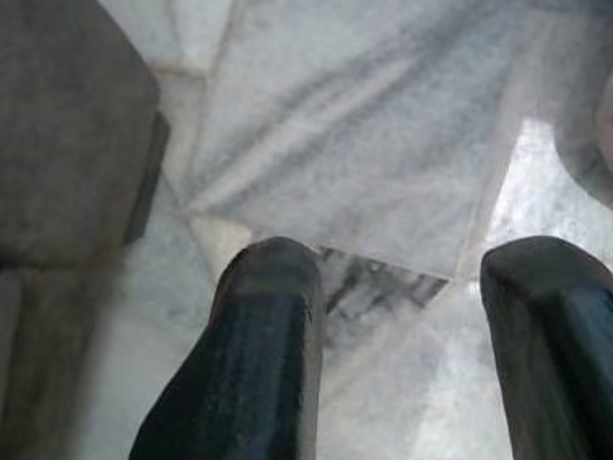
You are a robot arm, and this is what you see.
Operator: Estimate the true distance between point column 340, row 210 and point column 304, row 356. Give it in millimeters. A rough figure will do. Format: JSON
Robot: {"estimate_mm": 563}
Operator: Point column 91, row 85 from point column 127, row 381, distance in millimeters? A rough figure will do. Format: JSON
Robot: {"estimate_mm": 315}
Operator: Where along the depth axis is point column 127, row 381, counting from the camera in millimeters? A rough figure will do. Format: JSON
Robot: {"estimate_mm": 670}
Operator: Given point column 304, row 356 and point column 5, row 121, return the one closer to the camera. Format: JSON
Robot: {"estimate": "point column 304, row 356"}
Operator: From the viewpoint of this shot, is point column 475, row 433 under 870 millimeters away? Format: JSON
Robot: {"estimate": true}
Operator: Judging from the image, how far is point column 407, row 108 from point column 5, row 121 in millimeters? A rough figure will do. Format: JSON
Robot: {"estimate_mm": 351}
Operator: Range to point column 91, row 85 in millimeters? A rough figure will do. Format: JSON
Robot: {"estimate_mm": 484}
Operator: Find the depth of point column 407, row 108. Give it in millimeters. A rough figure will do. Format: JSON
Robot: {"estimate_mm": 621}
